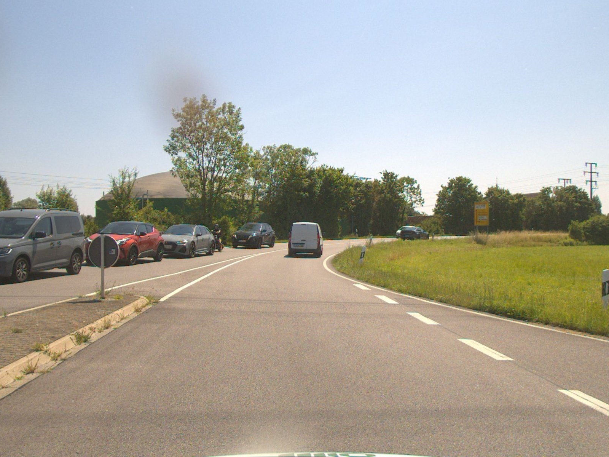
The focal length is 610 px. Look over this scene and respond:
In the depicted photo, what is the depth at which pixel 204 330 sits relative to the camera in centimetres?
913

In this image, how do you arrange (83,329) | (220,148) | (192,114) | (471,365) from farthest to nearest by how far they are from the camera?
(220,148)
(192,114)
(83,329)
(471,365)

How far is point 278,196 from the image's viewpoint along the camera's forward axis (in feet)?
190

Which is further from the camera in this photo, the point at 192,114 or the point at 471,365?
the point at 192,114

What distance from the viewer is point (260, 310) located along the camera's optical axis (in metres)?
11.6

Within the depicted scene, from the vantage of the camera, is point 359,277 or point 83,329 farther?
point 359,277

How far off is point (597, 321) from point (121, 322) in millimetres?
7792

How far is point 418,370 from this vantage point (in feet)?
22.8

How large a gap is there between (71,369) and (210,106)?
132 ft

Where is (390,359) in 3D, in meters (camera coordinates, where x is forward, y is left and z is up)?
(7.42, -1.03, -1.50)

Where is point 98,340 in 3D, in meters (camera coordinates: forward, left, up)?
(8.18, 2.75, -1.43)

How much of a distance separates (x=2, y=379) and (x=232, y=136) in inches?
1504

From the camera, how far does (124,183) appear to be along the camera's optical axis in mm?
34560

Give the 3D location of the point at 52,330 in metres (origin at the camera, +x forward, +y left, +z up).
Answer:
(8.22, 3.38, -1.31)

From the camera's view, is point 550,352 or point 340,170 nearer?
point 550,352

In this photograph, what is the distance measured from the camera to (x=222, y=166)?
4554 centimetres

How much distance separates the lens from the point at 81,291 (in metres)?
13.8

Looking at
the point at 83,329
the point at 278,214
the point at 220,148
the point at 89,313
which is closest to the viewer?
the point at 83,329

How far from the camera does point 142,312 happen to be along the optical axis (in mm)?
10699

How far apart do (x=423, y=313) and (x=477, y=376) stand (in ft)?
17.6

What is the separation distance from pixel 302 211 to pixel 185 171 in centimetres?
1718

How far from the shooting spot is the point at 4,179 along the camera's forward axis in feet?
200

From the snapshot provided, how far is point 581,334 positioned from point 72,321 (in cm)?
788
